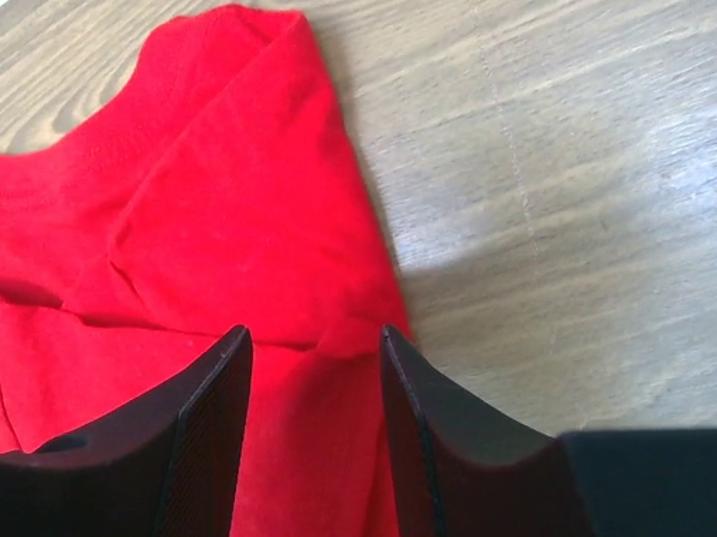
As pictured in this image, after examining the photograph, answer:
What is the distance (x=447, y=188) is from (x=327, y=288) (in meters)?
0.052

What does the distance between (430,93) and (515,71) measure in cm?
2.6

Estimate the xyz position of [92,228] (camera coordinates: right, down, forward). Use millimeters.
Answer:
(-110, -17, 225)

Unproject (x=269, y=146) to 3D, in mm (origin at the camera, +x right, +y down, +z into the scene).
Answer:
(-29, -39, 177)

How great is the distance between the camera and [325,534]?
170 mm

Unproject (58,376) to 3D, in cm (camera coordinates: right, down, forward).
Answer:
(-12.8, 4.6, 23.1)

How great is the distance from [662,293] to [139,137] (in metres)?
0.187

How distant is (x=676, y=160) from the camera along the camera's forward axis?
152 millimetres

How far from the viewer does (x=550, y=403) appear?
6.73 inches

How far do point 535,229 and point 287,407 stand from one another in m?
0.092

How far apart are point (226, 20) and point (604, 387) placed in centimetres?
16.8

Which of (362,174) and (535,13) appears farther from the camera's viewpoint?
(362,174)

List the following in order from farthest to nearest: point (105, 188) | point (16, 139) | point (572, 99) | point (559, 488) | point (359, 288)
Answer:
1. point (16, 139)
2. point (105, 188)
3. point (359, 288)
4. point (572, 99)
5. point (559, 488)

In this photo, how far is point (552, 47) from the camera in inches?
6.33

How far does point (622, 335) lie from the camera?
0.530ft

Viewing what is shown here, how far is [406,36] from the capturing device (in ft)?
0.576

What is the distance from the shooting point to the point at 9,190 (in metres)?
0.243

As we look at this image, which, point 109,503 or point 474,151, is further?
point 474,151

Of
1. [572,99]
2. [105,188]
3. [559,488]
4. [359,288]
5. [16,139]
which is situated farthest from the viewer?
[16,139]

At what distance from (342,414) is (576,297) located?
7.8 cm

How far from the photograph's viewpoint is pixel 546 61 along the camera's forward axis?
0.162 metres

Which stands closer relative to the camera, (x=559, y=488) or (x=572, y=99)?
(x=559, y=488)

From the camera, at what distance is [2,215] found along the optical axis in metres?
0.244
